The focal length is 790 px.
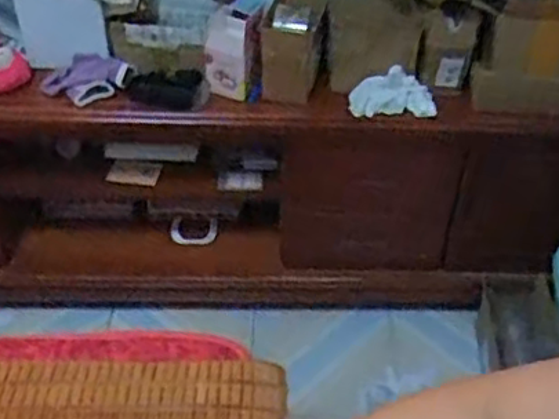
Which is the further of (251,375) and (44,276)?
(44,276)

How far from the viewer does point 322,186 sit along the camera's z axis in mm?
1556

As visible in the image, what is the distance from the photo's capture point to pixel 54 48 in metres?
1.383

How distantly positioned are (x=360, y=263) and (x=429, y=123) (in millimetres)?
400

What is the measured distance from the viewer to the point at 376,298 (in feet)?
5.839

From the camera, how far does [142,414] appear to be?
0.970 m

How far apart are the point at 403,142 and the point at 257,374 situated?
602mm

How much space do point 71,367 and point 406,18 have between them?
0.800m

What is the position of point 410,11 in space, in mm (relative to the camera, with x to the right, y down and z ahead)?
(229, -347, 1363)

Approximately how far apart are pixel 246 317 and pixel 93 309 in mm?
329

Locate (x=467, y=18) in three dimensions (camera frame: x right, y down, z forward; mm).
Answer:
(341, -348, 1406)

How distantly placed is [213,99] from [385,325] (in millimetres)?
753

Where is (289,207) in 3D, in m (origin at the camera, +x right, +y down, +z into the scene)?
(0.021, -0.004, 1.624)

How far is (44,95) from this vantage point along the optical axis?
4.416 feet

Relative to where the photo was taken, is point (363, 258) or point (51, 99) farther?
point (363, 258)

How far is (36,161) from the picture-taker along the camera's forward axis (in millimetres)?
1601

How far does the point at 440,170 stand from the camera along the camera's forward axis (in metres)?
1.517

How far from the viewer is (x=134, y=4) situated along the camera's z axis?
129.2cm

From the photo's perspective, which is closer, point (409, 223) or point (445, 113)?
point (445, 113)

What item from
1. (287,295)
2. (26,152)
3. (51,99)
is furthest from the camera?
(287,295)

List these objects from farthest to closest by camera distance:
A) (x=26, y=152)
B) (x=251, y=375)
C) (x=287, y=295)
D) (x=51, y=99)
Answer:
(x=287, y=295)
(x=26, y=152)
(x=51, y=99)
(x=251, y=375)

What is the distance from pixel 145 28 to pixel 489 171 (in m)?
0.707

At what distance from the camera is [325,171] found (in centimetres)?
151.9
